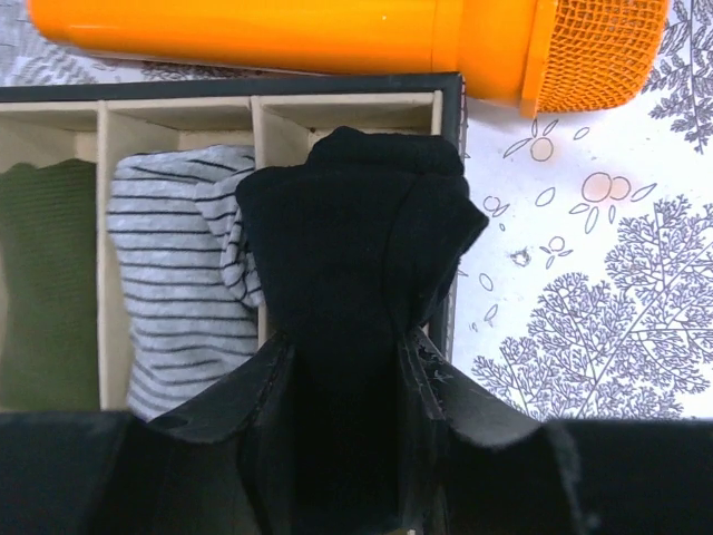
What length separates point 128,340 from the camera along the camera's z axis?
0.174 m

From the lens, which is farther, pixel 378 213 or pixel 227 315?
pixel 227 315

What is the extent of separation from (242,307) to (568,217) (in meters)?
0.122

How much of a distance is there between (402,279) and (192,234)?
73 mm

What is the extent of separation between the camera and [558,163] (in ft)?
0.576

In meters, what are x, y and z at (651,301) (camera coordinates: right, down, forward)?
(0.107, 0.012, 0.172)

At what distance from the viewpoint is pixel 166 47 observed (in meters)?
0.184

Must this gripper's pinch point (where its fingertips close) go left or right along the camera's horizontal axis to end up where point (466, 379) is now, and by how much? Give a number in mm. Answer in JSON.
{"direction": "right", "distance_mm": 22}

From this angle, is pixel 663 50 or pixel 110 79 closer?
pixel 663 50

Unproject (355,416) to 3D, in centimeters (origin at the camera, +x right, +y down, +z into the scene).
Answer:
(0.0, 3.6, 11.6)

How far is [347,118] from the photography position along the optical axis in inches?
6.53

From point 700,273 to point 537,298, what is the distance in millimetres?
56

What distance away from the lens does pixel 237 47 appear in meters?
0.172

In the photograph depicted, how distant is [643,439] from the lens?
0.032 m

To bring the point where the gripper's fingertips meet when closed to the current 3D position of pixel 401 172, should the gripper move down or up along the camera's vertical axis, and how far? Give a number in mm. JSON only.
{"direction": "up", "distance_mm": 44}

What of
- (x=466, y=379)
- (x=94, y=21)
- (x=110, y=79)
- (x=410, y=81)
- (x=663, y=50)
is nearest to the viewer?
(x=466, y=379)

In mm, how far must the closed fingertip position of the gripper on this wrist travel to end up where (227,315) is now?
43

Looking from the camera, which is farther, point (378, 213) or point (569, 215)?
point (569, 215)

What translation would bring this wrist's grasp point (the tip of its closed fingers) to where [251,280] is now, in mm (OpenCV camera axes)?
(-33, -16, 3)

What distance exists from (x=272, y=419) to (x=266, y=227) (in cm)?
5.3

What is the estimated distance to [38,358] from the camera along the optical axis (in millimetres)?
176

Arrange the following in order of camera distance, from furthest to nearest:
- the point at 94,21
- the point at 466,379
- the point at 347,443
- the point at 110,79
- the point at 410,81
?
the point at 110,79 > the point at 94,21 > the point at 410,81 > the point at 347,443 > the point at 466,379

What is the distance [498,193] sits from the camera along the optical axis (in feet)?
0.597

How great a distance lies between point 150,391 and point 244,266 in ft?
0.203

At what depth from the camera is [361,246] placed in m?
0.116

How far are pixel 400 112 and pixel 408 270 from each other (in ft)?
0.201

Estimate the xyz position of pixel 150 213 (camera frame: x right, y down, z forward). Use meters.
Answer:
(-0.066, -0.017, 0.153)
